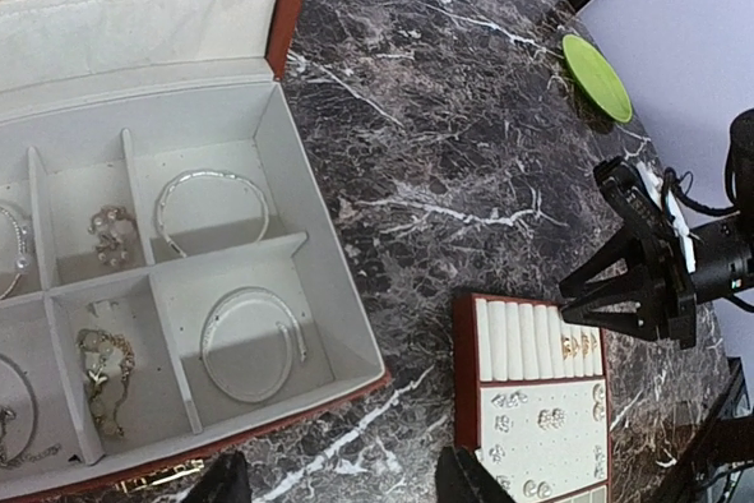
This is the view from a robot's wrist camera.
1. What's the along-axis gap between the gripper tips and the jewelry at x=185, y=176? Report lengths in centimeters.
Roughly 18.4 cm.
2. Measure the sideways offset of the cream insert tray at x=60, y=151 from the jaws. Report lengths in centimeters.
Left 15.4 cm.
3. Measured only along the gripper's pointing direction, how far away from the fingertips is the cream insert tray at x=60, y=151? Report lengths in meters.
Roughly 0.144 m.
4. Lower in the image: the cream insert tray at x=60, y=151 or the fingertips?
The fingertips.
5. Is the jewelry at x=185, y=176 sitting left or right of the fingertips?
Left.
